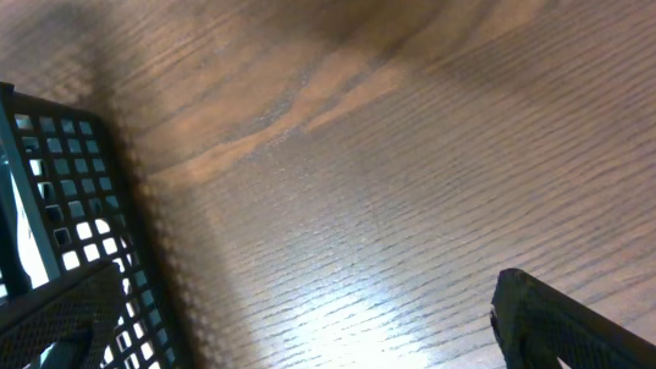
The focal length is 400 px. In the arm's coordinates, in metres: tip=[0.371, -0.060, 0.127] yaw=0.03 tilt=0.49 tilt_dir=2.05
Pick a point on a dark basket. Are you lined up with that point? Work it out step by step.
Dark basket: pixel (28, 211)
Spot straight below the gripper: (359, 212)
Gap right in the picture ≈ -0.139 m
Gap up in the picture ≈ 0.007 m
Picture right, in the arm's axes = (cos(yaw), sin(yaw)) = (cos(0.03), sin(0.03)) = (1.000, 0.030)
Picture up, in the arm's axes = (-sin(yaw), cos(yaw)) = (-0.030, 1.000)
Move = gap right × picture right + gap up × picture up = -0.139 × (1.000, 0.030) + 0.007 × (-0.030, 1.000) = (-0.139, 0.003) m
New position = tip + move = (0.371, -0.060) + (-0.139, 0.003) = (0.232, -0.057) m
Distance to move = √((-0.139)² + 0.003²) = 0.139 m
Lined up (within 0.02 m)? 0.139 ≥ 0.02, so no
